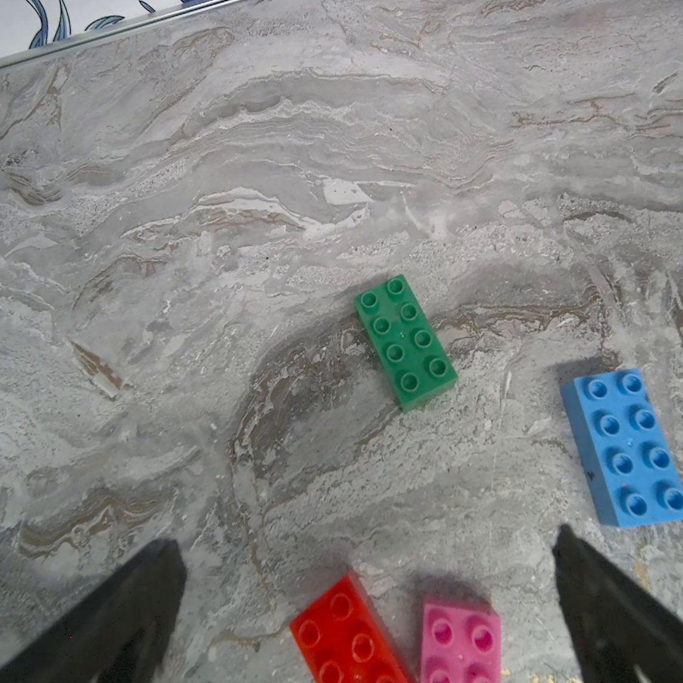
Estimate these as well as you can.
### If the items were listed from top to bottom as they appear in the image, would the green brick at (414, 360) come before the pink lego brick at (462, 628)?
[a] yes
[b] no
[a] yes

### To shift the view from the long blue brick at (624, 452) toward the green brick at (414, 360), should the camera pan right or left?
[a] left
[b] right
[a] left

### False or true: from the camera, it is false that the long blue brick at (624, 452) is right of the green brick at (414, 360)?
[a] false
[b] true
[a] false

